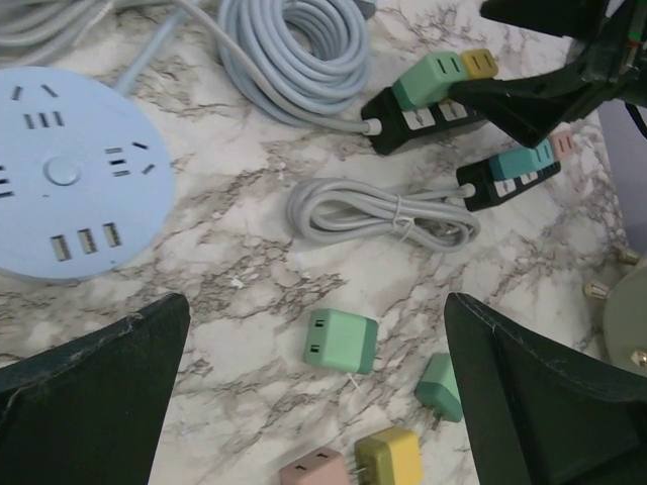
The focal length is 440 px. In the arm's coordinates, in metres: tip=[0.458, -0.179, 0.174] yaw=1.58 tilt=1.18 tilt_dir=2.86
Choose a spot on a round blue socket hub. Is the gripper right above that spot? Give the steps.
Round blue socket hub: at (44, 177)
Where the gripper would land: (181, 321)
Offset right in the image: about -0.081 m
Offset up in the image: about 0.067 m
Image right, in the arm's axes = (cos(yaw), sin(yaw)) = (cos(1.58), sin(1.58)) = (-0.009, 1.000)
Image up, in the arm's axes = (-sin(yaw), cos(yaw)) = (-1.000, -0.009)
Move = offset right * image right + offset up * image up = -0.081 * (-0.009, 1.000) + 0.067 * (-1.000, -0.009) = (-0.066, -0.082) m
Goal = tip + move = (0.458, -0.179) + (-0.066, -0.082) = (0.392, -0.261) m
Length of the move = sqrt((-0.066)^2 + (-0.082)^2) = 0.105 m
Lined up (within 0.02 m)? 0.105 >= 0.02, so no
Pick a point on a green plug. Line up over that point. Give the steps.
Green plug: at (343, 332)
Where the gripper would land: (181, 321)
Offset right in the image: about 0.106 m
Offset up in the image: about -0.006 m
Image right, in the arm's axes = (cos(yaw), sin(yaw)) = (cos(1.58), sin(1.58)) = (-0.009, 1.000)
Image up, in the arm's axes = (-sin(yaw), cos(yaw)) = (-1.000, -0.009)
Move = offset right * image right + offset up * image up = 0.106 * (-0.009, 1.000) + (-0.006) * (-1.000, -0.009) = (0.005, 0.106) m
Goal = tip + move = (0.458, -0.179) + (0.005, 0.106) = (0.463, -0.073) m
Length of the move = sqrt(0.005^2 + 0.106^2) = 0.106 m
Lined up before moving (within 0.02 m)? 0.106 >= 0.02, so no
